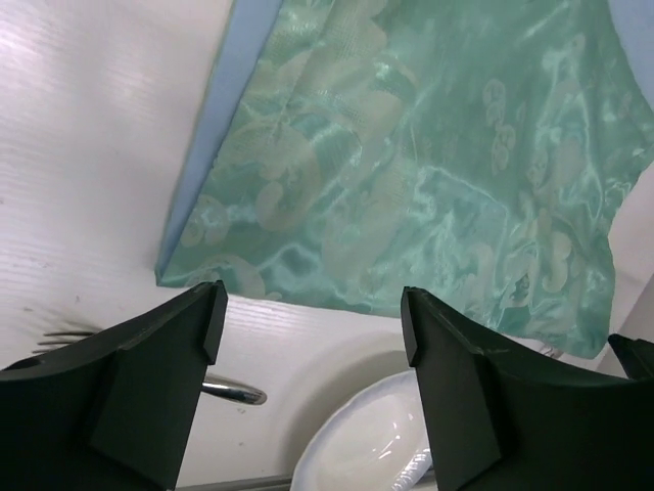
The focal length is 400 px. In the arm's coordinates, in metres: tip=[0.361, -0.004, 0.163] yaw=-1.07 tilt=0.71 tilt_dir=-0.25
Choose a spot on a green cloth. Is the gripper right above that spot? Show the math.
Green cloth: pixel (453, 148)
Spot straight below the gripper: (209, 202)
Error right in the image ≈ 0.210 m
Error up in the image ≈ 0.022 m
Image right, in the arm's axes = (cos(yaw), sin(yaw)) = (cos(-1.07), sin(-1.07)) = (0.480, -0.877)
Image up, in the arm's axes = (-sin(yaw), cos(yaw)) = (0.877, 0.480)
Move = error right × image right + error up × image up = 0.210 × (0.480, -0.877) + 0.022 × (0.877, 0.480) = (0.120, -0.174) m
Goal = tip + move = (0.361, -0.004) + (0.120, -0.174) = (0.481, -0.178) m
Length of the move = √(0.120² + (-0.174)²) = 0.211 m
Lined up (within 0.02 m)? 0.211 ≥ 0.02, so no
